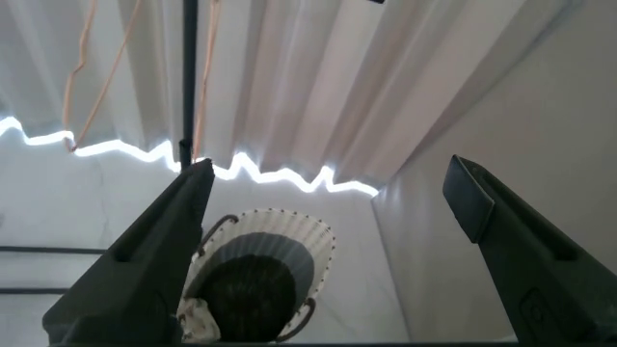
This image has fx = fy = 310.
the point at (294, 257) distance to camera: 1.1 metres
measured depth of the point at (329, 322): 1.2 metres
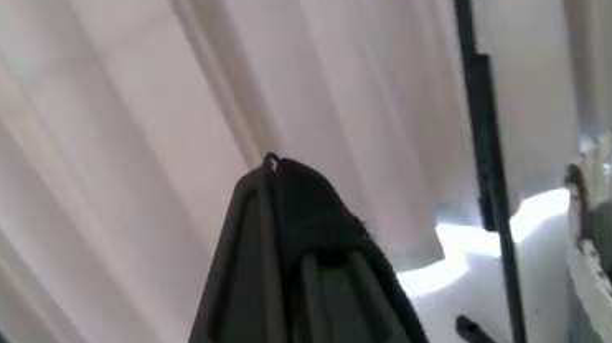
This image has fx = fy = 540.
the point at (301, 35) distance to camera: 1.1 metres
measured depth of the point at (25, 310): 1.1 metres
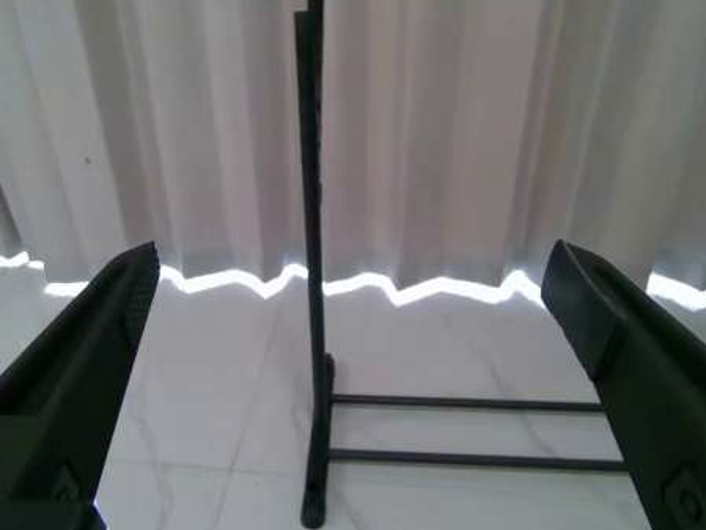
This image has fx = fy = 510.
the point at (486, 326) distance to camera: 1.3 metres
measured depth of the point at (455, 52): 1.1 metres
